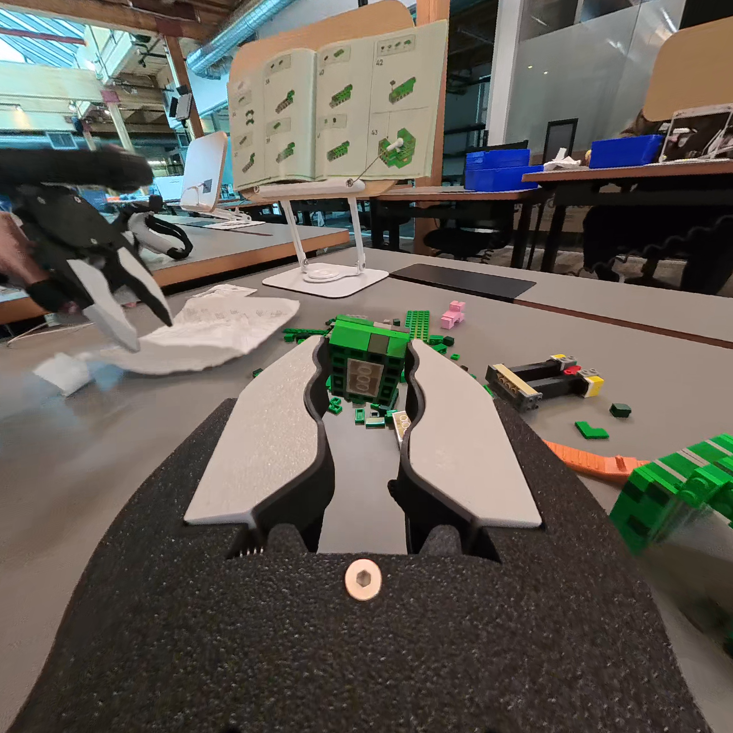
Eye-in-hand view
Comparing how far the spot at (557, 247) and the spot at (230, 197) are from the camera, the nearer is the spot at (557, 247).
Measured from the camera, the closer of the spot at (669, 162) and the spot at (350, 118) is the spot at (350, 118).
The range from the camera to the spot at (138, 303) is 57.0 cm.
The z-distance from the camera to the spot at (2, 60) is 437.6 cm.
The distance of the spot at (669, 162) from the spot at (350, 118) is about 142.2 cm.
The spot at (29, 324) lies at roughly 50.3 cm from the camera.
